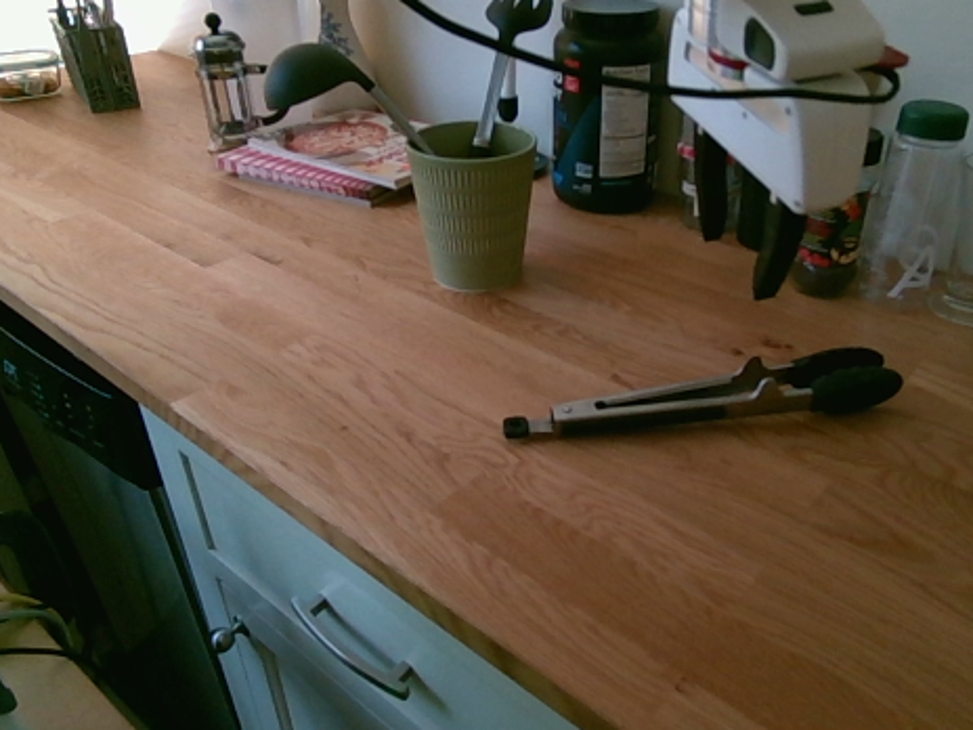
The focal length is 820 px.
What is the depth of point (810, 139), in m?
0.456
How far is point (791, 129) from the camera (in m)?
0.459
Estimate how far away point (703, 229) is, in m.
0.643
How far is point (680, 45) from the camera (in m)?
0.589
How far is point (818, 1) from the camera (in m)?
0.458
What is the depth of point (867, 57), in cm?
44.9
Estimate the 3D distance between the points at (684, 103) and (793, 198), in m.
0.156
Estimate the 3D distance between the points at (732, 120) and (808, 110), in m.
0.091
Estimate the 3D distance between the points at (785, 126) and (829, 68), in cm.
4.1
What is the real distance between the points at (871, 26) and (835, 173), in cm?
7.9
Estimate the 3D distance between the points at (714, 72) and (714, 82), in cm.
0.8
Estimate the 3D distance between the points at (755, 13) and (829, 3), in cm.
4.2
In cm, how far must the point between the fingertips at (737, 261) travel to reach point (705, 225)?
4.2
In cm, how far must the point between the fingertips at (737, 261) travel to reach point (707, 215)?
4.5
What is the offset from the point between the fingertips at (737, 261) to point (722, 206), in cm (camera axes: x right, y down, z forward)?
-0.7, -4.4, 1.7
